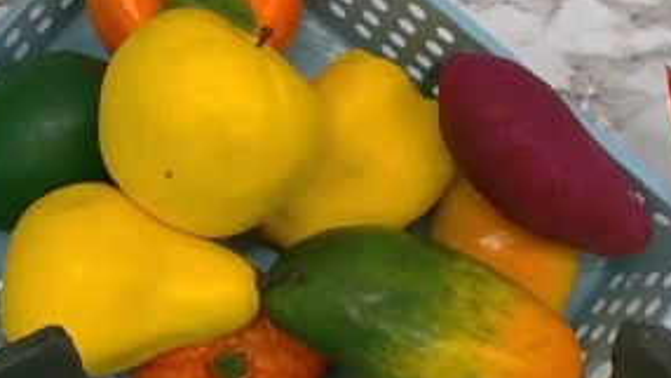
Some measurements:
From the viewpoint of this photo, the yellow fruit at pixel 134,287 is 309 millimetres away.
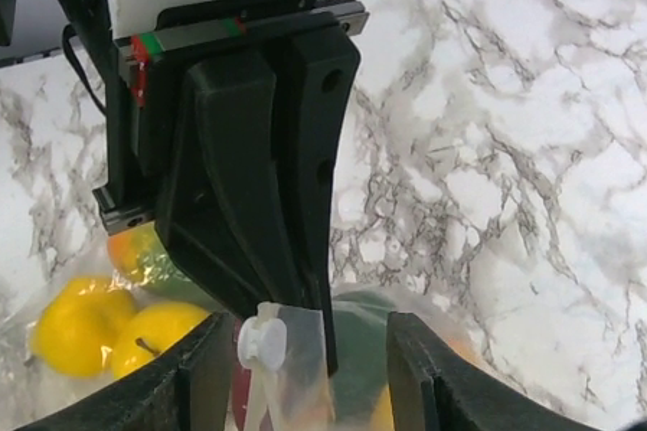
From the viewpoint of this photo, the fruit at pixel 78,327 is 383 millimetres away.
